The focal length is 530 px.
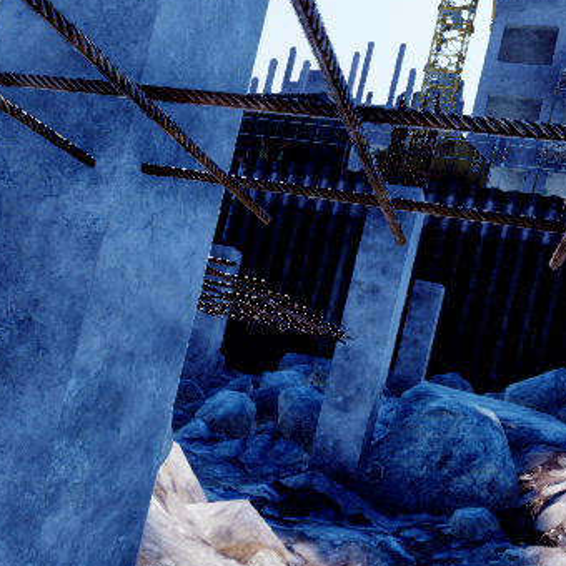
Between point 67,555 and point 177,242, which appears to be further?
point 177,242

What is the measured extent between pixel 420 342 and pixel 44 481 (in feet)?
33.3

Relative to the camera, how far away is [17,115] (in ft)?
4.93

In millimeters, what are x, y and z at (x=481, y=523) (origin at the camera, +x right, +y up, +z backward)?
(1905, -2302, -4626)

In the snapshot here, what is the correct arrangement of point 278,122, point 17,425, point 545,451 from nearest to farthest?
point 17,425
point 545,451
point 278,122

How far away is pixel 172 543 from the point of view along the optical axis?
2.94 meters

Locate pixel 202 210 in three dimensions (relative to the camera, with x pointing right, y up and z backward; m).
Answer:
(-0.30, 0.26, -2.17)

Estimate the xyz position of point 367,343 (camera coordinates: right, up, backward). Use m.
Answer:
(1.04, -0.77, -6.37)

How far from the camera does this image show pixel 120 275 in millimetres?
1783

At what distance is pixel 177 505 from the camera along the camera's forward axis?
13.4ft

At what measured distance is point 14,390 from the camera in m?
1.68

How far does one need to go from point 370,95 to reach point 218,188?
249ft

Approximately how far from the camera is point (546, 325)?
489 inches

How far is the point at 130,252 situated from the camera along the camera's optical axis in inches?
71.4

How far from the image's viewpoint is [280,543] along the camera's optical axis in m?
4.01

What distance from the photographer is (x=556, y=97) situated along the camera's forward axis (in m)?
29.5

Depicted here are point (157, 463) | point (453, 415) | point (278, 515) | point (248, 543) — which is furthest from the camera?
point (453, 415)

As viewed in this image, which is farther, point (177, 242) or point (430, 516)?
point (430, 516)

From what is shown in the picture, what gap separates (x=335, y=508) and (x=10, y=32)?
5042 millimetres

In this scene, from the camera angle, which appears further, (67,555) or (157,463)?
(157,463)

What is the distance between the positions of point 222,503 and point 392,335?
3197 millimetres

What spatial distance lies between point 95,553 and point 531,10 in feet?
119

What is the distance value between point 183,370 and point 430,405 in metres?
7.67
